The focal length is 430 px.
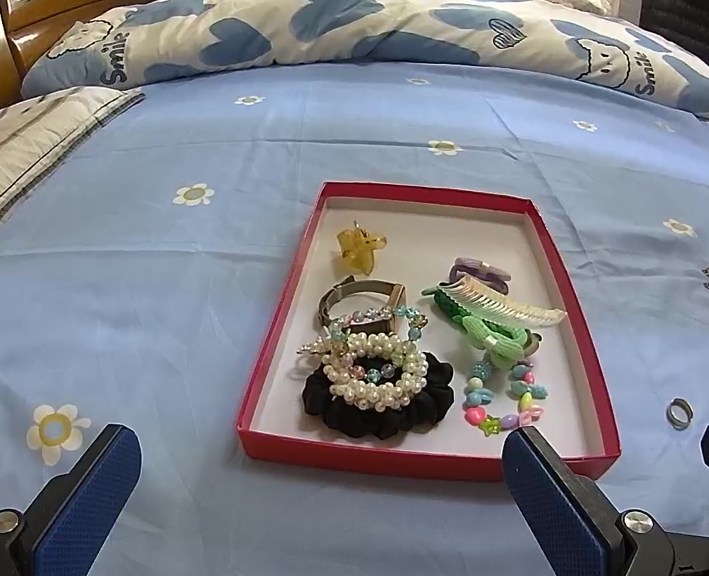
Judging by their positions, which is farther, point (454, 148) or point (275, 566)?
point (454, 148)

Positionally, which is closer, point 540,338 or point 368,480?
point 368,480

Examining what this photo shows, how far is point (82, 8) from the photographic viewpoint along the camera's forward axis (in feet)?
3.122

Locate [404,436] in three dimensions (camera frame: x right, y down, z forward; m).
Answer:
(0.030, 0.085, 0.239)

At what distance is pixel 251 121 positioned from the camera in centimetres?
60.7

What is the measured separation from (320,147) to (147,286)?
0.298 meters

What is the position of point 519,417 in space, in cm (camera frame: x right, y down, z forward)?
(10.1, 7.7, 24.2)

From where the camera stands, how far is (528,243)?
0.393 m

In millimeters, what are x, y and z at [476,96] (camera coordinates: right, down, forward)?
(228, -350, 720)

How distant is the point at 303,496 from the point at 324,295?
15.3 centimetres

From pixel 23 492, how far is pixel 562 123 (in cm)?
84.3

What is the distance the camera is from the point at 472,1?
0.889 m

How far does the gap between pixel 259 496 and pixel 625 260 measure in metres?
0.395

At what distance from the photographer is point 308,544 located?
0.606 ft

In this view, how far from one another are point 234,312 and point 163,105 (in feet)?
1.885

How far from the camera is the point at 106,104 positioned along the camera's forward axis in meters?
0.657

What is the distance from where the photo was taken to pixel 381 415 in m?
0.230

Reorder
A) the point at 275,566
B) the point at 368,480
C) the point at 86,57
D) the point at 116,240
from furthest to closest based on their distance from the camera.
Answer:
the point at 86,57, the point at 116,240, the point at 368,480, the point at 275,566

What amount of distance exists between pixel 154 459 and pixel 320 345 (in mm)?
121

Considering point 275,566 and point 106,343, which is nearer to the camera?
point 275,566

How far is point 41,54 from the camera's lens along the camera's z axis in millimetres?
828

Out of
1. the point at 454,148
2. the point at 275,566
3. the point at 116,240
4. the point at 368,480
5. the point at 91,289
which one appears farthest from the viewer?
the point at 454,148

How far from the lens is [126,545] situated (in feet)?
0.565
